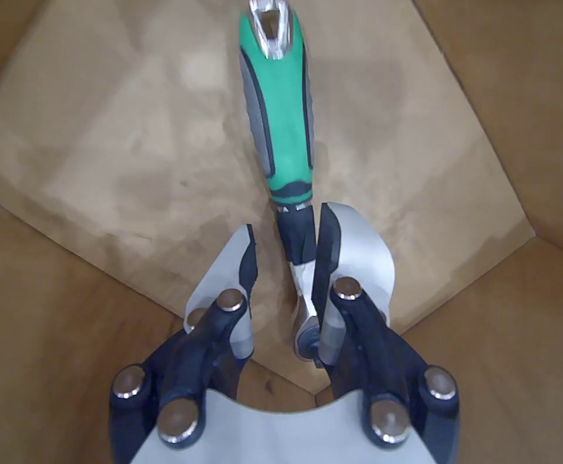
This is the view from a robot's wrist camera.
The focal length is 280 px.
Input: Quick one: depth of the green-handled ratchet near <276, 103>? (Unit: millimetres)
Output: 114mm
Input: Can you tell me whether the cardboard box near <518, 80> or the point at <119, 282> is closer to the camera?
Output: the cardboard box near <518, 80>
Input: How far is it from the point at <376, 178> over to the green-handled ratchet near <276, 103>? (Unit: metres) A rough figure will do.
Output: 0.08m
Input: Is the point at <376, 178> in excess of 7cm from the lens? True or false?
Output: true
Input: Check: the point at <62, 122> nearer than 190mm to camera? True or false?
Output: true
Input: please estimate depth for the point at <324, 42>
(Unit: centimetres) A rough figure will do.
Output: 13cm
